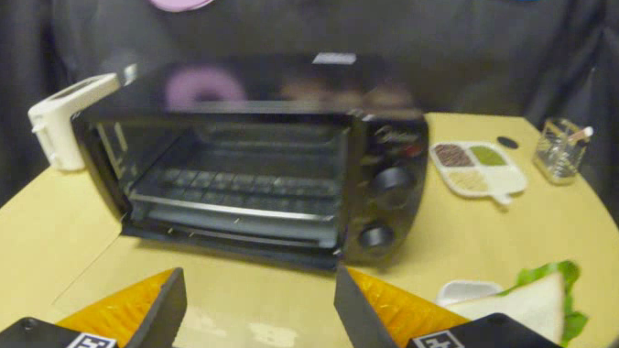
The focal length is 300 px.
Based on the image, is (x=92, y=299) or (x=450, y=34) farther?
(x=450, y=34)

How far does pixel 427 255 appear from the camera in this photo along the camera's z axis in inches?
12.49

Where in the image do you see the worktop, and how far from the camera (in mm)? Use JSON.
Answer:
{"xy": [40, 244], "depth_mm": 308}

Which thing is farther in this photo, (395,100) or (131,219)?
(131,219)

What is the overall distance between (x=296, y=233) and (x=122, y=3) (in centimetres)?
79.2

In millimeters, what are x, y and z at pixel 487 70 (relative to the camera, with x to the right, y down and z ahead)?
(442, -273, 594)

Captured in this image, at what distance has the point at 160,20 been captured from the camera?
595 millimetres

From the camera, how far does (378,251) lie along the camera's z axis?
0.280 m

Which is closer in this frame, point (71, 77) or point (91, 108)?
point (91, 108)

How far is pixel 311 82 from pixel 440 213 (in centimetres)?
25.6

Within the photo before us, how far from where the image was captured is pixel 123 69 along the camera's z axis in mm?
691

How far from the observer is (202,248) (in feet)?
0.996

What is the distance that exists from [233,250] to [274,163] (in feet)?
0.546

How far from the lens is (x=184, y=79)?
0.310m

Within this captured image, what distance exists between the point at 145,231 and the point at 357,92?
29.0 centimetres

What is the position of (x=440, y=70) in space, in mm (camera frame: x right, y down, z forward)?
(316, -266, 617)

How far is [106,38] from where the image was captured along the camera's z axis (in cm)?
62.4

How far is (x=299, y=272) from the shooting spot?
0.301 metres
